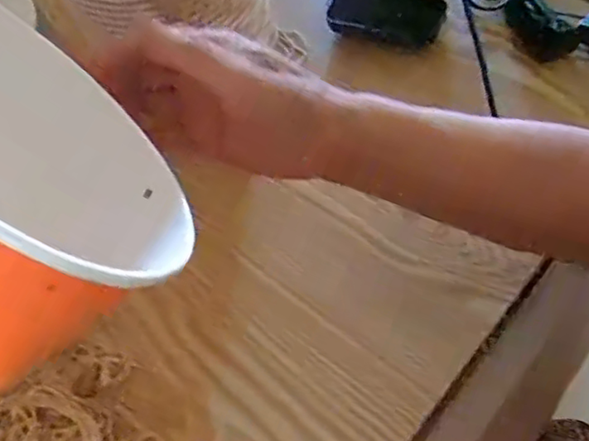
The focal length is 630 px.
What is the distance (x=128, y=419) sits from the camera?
44.0cm

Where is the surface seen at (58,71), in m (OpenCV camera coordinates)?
(-0.114, -0.072, 0.303)

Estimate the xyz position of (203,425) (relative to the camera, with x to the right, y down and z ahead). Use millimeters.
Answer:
(-64, 144, 446)

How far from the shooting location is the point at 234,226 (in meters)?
0.517

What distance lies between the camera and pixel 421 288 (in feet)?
1.584

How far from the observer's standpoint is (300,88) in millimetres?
337

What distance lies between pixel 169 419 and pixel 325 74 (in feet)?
1.118

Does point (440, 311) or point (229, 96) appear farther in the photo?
point (440, 311)

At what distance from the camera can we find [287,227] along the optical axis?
51.2cm

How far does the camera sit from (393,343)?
1.536 feet

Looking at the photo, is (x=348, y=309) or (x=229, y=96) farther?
(x=348, y=309)

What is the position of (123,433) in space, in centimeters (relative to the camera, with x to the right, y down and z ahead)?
(-11.7, 14.5, 43.4)

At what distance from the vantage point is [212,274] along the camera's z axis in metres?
0.502

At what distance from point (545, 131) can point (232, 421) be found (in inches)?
11.34

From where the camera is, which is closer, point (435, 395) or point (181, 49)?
point (181, 49)

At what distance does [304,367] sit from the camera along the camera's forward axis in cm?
46.6

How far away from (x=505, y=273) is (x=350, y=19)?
27.5 cm

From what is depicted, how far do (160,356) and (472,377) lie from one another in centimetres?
22.8

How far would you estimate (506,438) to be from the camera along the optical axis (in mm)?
429

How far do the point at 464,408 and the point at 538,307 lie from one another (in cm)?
9.4

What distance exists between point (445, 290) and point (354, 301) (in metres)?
0.070

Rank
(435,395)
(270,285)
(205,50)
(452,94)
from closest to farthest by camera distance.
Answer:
(205,50) < (435,395) < (270,285) < (452,94)

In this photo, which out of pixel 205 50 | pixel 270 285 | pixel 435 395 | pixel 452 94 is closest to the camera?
pixel 205 50
